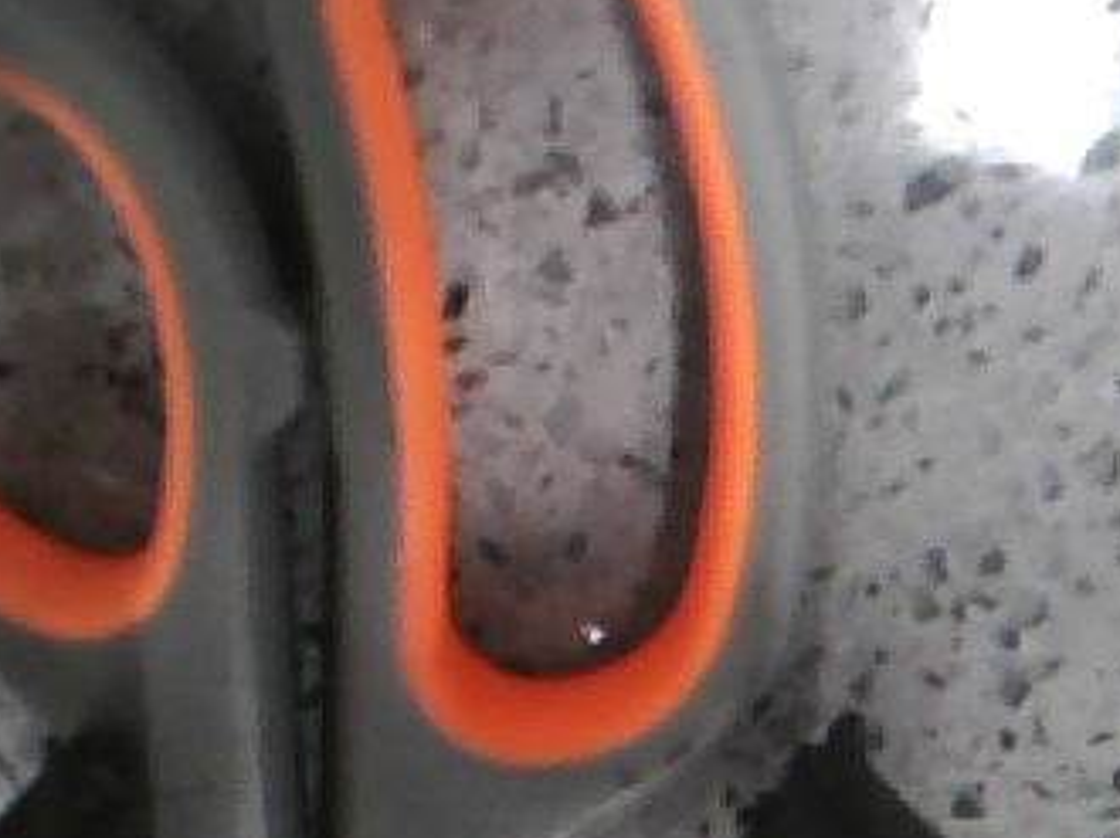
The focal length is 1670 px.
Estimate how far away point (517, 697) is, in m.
0.123
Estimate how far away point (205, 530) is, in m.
0.119
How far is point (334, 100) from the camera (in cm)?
11.1
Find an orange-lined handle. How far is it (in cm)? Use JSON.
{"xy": [497, 710], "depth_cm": 12.1}
